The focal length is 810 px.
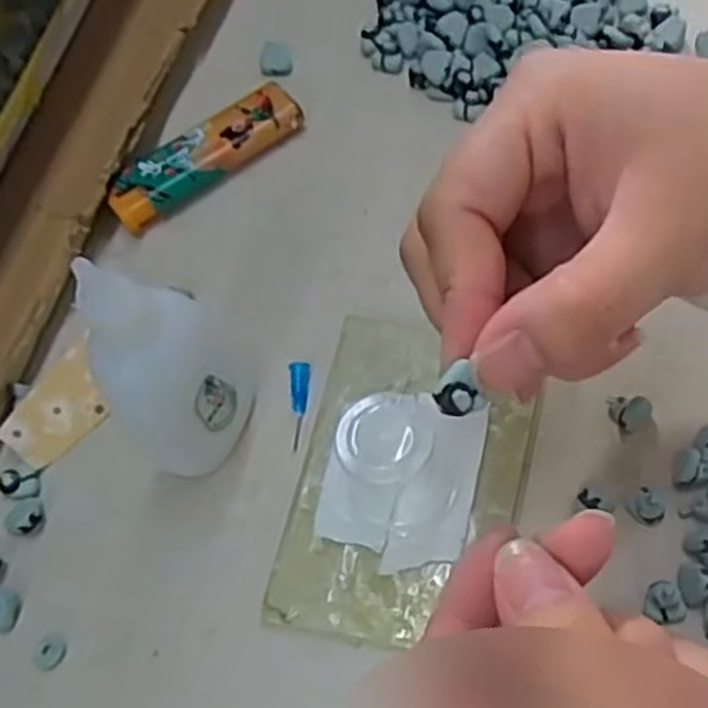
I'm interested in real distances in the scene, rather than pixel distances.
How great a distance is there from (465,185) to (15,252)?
0.19 metres

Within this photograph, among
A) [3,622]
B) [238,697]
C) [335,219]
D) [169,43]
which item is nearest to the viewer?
[238,697]

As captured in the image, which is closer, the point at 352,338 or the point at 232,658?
the point at 232,658

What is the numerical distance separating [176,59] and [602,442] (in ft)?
0.73

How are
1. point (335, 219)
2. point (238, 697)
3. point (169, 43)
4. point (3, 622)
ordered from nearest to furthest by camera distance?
point (238, 697), point (3, 622), point (335, 219), point (169, 43)

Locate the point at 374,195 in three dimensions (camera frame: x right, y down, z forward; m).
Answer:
(0.009, -0.058, 0.317)

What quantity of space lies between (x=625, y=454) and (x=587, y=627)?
0.345ft

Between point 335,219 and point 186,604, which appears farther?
point 335,219

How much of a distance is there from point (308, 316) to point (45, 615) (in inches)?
5.07

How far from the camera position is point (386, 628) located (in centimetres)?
23.3

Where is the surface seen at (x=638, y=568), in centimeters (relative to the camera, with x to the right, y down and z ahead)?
(8.5, 6.4, 22.9)

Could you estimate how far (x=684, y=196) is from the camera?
0.17 m

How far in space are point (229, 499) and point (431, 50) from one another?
18.7 cm

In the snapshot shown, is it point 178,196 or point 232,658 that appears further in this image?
point 178,196

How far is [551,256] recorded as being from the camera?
213 mm

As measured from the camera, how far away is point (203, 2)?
0.36 meters

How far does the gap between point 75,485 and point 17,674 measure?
2.41 inches

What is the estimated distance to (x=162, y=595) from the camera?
25.8 cm

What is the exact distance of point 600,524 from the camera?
16.5 cm

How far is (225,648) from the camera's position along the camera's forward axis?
0.24m

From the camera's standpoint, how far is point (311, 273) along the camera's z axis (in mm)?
305

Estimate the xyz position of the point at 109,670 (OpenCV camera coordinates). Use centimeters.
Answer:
(-7.4, 9.6, 24.9)

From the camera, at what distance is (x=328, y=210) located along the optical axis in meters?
0.32
